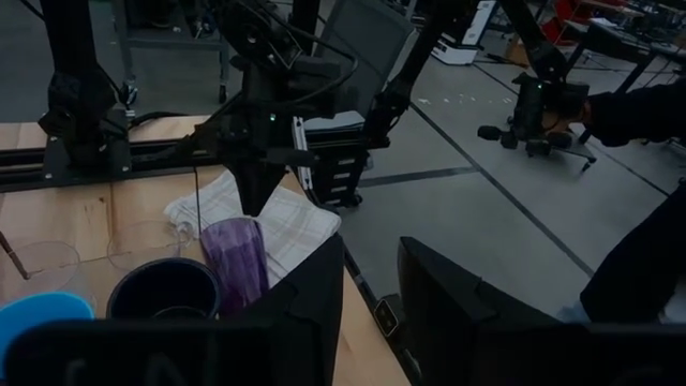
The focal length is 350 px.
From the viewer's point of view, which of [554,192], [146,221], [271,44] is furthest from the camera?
[554,192]

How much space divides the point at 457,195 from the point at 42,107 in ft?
8.571

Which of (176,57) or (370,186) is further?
(176,57)

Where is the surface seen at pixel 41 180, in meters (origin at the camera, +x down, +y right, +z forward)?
(-0.026, -0.503, 0.568)

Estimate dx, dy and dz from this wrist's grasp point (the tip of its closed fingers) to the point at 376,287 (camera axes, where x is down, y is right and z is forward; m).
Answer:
(0.136, 0.043, 0.476)

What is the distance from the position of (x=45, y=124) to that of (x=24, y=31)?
3082 mm

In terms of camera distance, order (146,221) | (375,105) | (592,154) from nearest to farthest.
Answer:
(146,221)
(375,105)
(592,154)

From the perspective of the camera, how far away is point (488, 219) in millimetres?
2200

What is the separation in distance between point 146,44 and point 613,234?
132.04 inches

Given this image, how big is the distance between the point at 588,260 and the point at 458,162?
105.1 cm

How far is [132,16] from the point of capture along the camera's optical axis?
2.234m

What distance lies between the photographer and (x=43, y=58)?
2.424 meters

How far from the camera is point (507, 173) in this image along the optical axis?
2.676 m

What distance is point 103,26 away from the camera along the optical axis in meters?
2.890

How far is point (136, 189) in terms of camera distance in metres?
0.615

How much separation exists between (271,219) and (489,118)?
3.273 meters

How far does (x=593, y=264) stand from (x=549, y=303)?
22.36 inches

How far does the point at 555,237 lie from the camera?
221.4cm

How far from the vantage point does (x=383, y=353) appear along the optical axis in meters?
0.499

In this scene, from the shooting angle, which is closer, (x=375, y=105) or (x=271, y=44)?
(x=271, y=44)

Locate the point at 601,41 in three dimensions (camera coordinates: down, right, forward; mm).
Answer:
(-1142, 1892, 2531)

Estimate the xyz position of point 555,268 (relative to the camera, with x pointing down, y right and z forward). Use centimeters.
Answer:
(42.1, 122.3, 200.1)

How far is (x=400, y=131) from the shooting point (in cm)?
278.7

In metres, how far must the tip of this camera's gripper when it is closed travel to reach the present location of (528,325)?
0.056

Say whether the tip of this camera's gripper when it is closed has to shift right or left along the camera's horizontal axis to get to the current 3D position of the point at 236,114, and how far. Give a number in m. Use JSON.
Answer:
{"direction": "left", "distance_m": 0.145}

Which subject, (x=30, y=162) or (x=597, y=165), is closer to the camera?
(x=30, y=162)

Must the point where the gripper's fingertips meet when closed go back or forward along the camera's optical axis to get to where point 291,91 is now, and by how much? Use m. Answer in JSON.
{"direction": "forward", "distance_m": 0.354}
